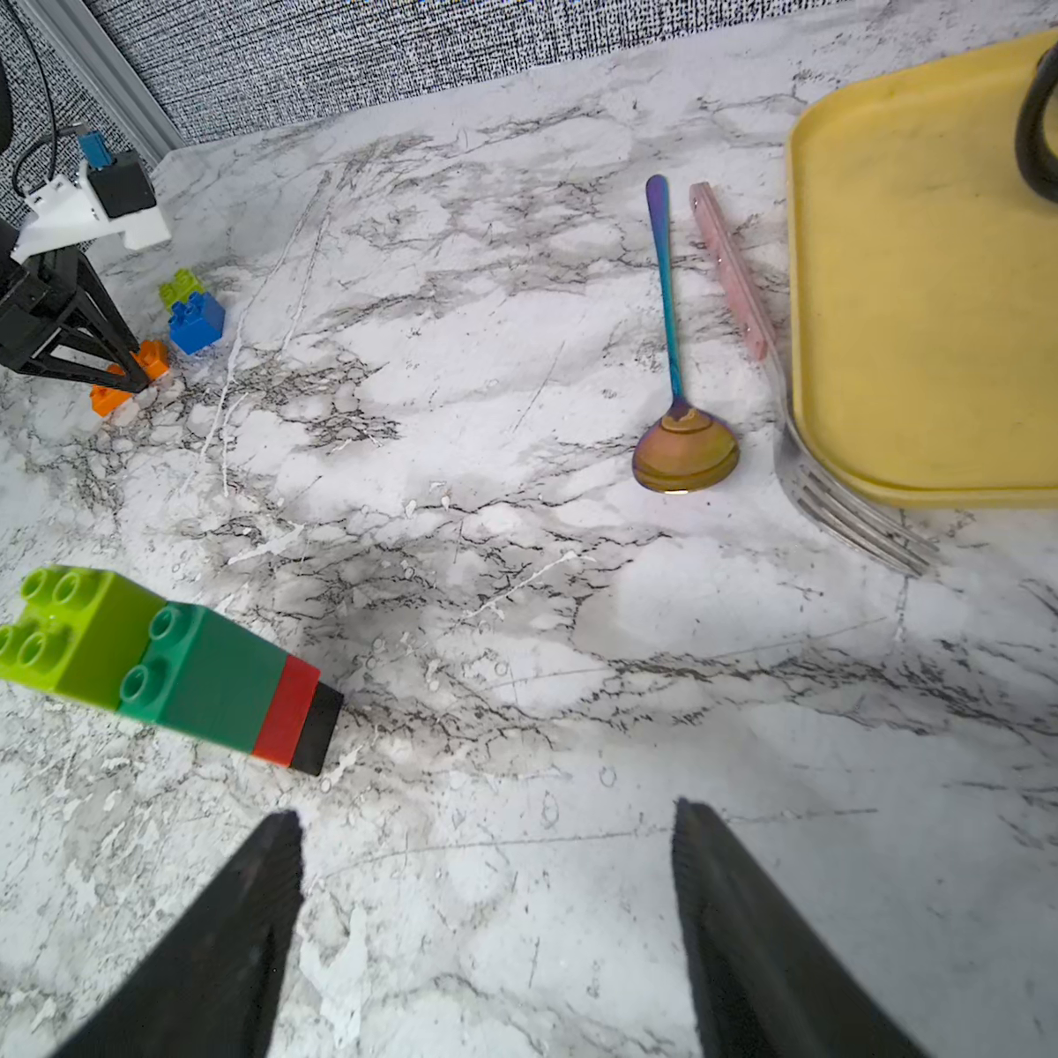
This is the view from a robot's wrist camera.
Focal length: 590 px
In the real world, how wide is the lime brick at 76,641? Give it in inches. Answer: It measures about 1.4 inches.
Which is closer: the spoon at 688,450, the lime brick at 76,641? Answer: It's the lime brick.
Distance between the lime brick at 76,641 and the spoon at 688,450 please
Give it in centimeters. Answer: The distance is about 20.6 centimeters.
